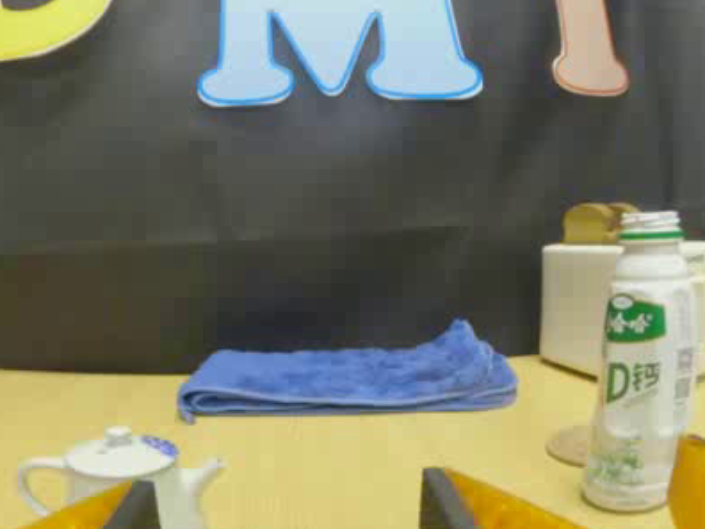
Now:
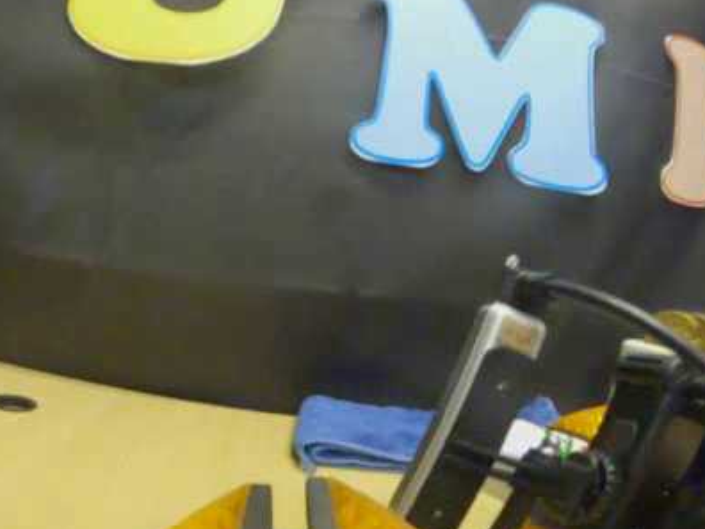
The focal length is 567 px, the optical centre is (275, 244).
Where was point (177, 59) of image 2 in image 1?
[28, 52]
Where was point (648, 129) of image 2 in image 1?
[527, 24]
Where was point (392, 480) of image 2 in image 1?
[281, 421]
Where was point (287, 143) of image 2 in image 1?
[144, 107]
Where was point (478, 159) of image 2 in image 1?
[332, 83]
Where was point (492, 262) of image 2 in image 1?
[373, 185]
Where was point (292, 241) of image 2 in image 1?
[162, 200]
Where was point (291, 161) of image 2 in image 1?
[150, 123]
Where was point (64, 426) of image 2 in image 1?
out of view
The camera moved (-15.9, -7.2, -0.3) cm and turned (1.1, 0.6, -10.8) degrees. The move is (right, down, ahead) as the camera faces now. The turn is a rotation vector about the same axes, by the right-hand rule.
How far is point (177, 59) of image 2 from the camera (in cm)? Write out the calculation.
Same point in image 1: (28, 52)
Lens distortion: too large to triangulate
Estimated depth ≈ 71.6 cm
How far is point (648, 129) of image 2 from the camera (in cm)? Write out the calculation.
Same point in image 1: (527, 24)
Lens distortion: too large to triangulate
Estimated depth ≈ 73.3 cm
